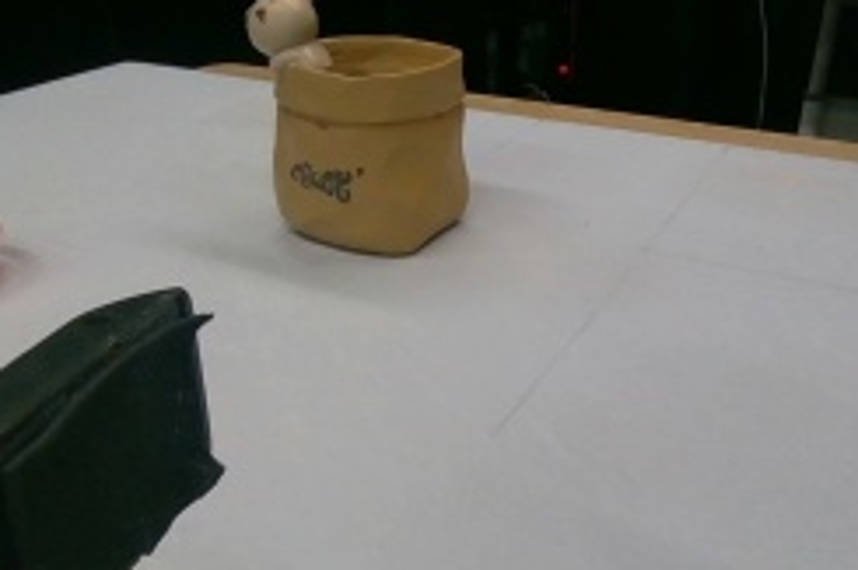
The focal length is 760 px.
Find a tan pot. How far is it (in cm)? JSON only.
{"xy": [369, 152], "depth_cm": 30.0}
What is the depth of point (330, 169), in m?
0.307
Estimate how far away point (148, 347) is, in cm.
7.5
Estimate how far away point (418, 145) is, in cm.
30.6
